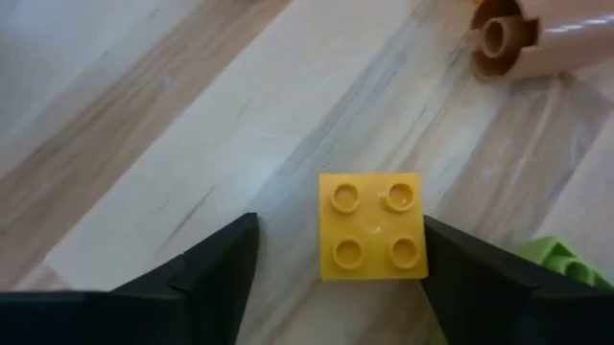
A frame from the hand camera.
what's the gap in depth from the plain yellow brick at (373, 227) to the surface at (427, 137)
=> 1 inch.
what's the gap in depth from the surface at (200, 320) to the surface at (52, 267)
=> 2 inches.
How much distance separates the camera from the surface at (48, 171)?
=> 5 inches.
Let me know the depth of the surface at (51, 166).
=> 5 inches.
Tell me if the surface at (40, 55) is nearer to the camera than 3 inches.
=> No.
